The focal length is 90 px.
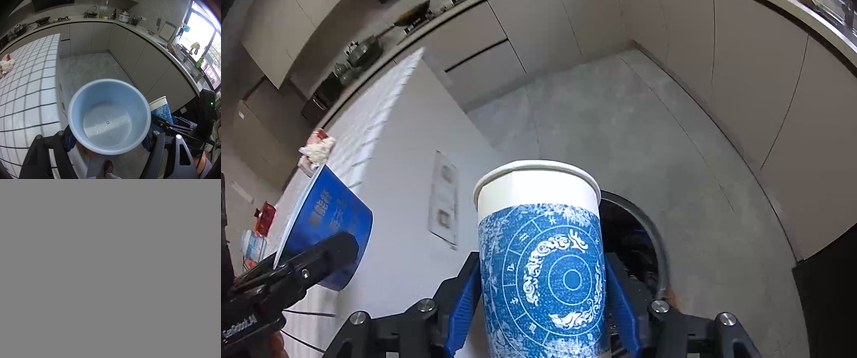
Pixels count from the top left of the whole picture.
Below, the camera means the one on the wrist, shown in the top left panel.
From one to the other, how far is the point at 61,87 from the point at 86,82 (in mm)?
902

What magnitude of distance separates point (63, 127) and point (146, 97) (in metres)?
1.277

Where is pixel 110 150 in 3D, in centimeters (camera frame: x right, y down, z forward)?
(0.3, 5.2, 6.5)

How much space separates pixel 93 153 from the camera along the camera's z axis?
1.476 feet

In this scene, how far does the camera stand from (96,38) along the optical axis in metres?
1.431

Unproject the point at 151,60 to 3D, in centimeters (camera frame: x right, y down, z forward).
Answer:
(55.8, -43.1, 90.3)

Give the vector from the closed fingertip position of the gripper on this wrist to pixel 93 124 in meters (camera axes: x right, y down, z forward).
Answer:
(-0.018, 0.006, -0.024)

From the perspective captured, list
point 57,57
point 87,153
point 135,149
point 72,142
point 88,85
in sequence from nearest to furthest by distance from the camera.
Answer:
1. point 72,142
2. point 88,85
3. point 57,57
4. point 87,153
5. point 135,149

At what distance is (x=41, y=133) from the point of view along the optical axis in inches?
3.99

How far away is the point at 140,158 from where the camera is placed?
0.785 meters

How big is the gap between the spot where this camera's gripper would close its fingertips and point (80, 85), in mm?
1182

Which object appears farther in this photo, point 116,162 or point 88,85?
point 116,162

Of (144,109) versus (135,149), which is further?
(135,149)

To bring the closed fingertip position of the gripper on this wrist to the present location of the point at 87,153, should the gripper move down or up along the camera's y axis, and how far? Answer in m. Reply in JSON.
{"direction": "down", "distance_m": 0.359}

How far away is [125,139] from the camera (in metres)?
0.097

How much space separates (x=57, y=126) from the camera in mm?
118

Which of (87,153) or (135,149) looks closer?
(87,153)

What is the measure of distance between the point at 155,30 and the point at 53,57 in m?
1.743

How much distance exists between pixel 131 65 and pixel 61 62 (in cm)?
133.7

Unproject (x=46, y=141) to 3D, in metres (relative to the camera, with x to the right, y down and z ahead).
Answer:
(-0.065, 0.050, 0.062)

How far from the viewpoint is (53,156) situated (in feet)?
0.285

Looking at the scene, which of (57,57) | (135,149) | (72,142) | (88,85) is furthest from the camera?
(135,149)

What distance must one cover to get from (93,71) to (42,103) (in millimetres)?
1370

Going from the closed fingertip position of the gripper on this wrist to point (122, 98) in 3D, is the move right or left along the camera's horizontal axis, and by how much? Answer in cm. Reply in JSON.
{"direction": "right", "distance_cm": 2.2}

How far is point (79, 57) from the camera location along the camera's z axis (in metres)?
1.582

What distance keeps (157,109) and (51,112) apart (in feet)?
0.702

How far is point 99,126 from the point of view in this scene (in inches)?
4.14
